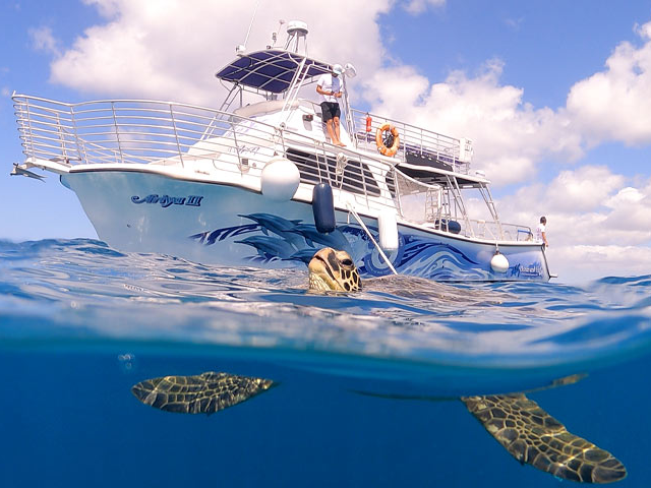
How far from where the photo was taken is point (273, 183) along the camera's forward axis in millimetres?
7996

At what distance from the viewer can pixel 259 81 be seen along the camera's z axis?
1290cm

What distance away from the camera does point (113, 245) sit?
9.24 metres

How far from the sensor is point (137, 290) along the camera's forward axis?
558 centimetres

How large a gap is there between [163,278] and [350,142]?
272 inches

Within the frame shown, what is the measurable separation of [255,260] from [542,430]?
6.13 m

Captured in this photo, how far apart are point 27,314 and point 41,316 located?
127mm

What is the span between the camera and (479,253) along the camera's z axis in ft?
41.0

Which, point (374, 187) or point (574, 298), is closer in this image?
point (574, 298)

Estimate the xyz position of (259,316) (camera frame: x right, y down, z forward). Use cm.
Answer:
(-70, 78, 482)

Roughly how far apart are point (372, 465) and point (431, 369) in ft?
19.8

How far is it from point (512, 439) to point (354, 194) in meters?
6.82

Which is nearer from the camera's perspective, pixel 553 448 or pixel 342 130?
pixel 553 448

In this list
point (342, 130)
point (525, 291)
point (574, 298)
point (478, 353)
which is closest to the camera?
point (478, 353)

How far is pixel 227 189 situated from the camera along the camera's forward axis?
8.48 m

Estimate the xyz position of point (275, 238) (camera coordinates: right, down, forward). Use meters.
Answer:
(-1.02, -0.11, 9.09)

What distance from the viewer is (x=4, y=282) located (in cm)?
548

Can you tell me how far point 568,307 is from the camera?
661 cm

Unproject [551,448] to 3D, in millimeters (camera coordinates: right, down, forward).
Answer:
(1980, 1792, 3941)

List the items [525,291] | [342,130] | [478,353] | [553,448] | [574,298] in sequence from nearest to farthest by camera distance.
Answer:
[553,448]
[478,353]
[574,298]
[525,291]
[342,130]

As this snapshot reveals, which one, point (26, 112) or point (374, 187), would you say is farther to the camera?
point (374, 187)

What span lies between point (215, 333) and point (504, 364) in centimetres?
317

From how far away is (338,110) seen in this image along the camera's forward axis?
11000mm
